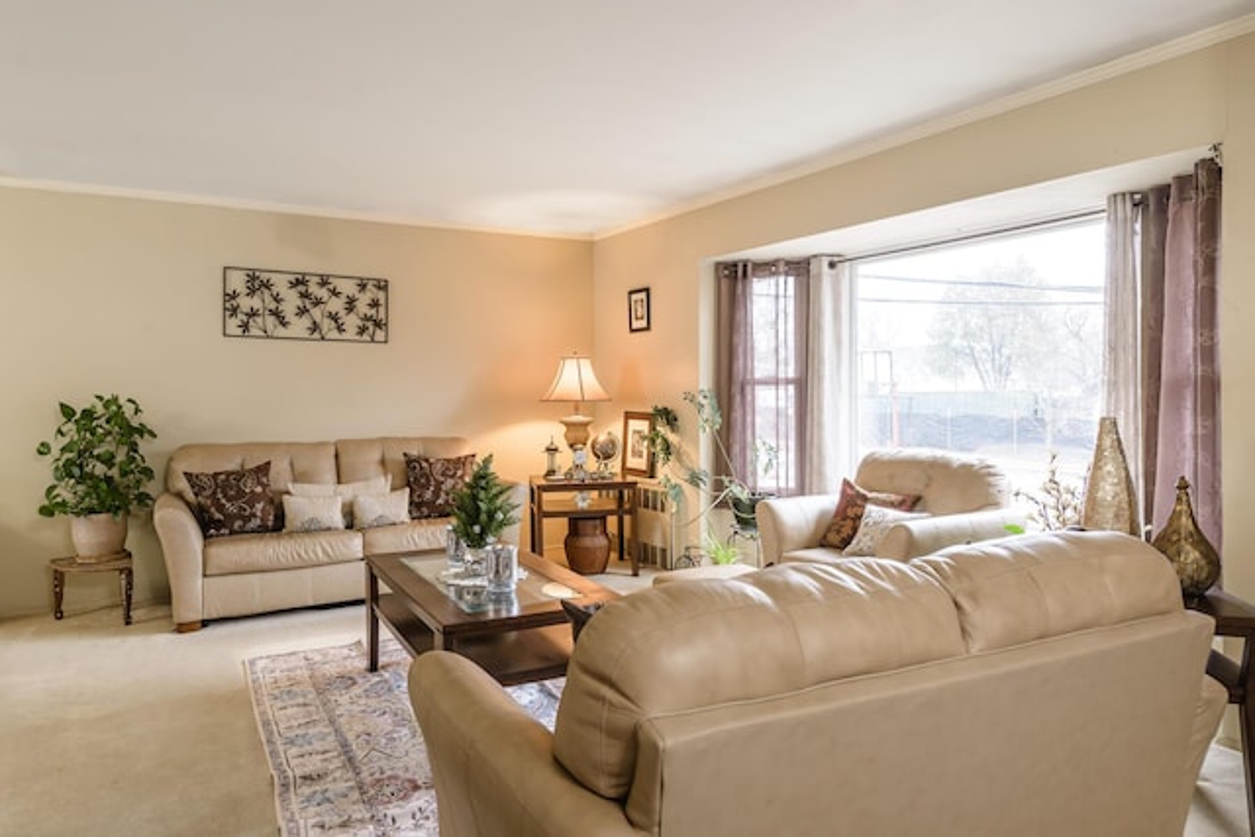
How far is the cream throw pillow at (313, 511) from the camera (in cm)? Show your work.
Edge pixels: (283, 513), (342, 513)
Actual size ≈ 33.7 cm
Size in the image = 342 - 283 = 59 px
Focal length ≈ 830 px
Distance from the camera = focal length * actual size / size in the image = 830 * 33.7 / 59 = 474.1 cm
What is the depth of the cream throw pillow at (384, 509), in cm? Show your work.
Edge pixels: (352, 512), (409, 505)
Actual size ≈ 34.1 cm
Size in the image = sqrt((409 - 352)^2 + (512 - 505)^2) = 57 px
Distance from the camera = focal length * actual size / size in the image = 830 * 34.1 / 57 = 496.5 cm
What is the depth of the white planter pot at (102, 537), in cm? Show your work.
Edge pixels: (70, 534), (127, 534)
Actual size ≈ 31.3 cm
Size in the image = 127 - 70 = 57 px
Distance from the camera = focal length * actual size / size in the image = 830 * 31.3 / 57 = 455.8 cm
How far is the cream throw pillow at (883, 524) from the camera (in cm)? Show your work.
Edge pixels: (843, 554), (929, 514)
Actual size ≈ 43.4 cm
Size in the image = sqrt((929 - 843)^2 + (554 - 514)^2) = 95 px
Distance from the camera = focal length * actual size / size in the image = 830 * 43.4 / 95 = 379.2 cm
